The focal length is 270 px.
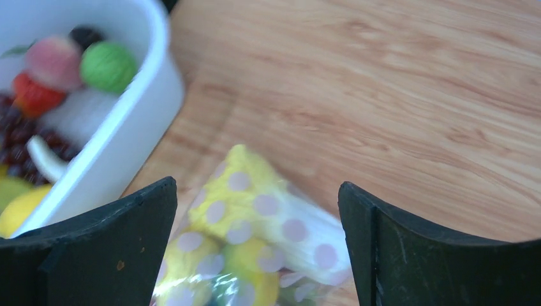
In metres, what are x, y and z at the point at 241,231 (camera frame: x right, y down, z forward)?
(-0.026, 0.080, 0.276)

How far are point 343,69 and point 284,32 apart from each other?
0.385ft

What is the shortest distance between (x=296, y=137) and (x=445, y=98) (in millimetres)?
235

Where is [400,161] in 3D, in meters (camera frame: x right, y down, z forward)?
(0.189, 0.014, 0.389)

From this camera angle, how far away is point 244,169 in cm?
31.0

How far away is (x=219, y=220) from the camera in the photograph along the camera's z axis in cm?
28.5

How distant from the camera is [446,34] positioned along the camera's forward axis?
0.439 meters

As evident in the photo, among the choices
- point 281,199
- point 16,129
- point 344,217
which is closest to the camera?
point 344,217

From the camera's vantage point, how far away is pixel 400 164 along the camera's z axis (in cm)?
38.8

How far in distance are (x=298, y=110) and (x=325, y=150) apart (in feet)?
0.242

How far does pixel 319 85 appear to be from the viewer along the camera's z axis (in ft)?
1.397

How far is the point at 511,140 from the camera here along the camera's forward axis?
0.389 meters

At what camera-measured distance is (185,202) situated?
15.27 inches

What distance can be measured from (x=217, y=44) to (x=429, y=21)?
1.152 feet

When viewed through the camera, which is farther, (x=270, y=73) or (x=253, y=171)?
(x=270, y=73)

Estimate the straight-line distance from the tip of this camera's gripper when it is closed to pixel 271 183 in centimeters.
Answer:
16.5

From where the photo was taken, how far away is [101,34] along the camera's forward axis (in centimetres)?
43.0

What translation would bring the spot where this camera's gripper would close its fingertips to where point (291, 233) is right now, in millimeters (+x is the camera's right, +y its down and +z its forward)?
(31, 65, 131)

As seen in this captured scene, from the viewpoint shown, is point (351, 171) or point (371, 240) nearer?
point (371, 240)

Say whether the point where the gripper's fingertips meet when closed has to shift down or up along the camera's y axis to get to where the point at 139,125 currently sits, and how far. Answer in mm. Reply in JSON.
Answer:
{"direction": "up", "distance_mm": 49}

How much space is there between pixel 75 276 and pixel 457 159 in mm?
449

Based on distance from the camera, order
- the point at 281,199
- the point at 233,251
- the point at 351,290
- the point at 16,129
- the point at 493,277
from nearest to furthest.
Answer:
the point at 493,277 < the point at 233,251 < the point at 281,199 < the point at 351,290 < the point at 16,129

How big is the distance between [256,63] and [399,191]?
11.38 inches

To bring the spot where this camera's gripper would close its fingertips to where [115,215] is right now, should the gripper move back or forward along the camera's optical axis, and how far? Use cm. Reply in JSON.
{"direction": "back", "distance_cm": 5.5}

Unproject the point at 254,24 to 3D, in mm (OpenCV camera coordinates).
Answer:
(-22, -215, 461)

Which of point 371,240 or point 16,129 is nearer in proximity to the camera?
point 371,240

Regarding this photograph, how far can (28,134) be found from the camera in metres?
0.368
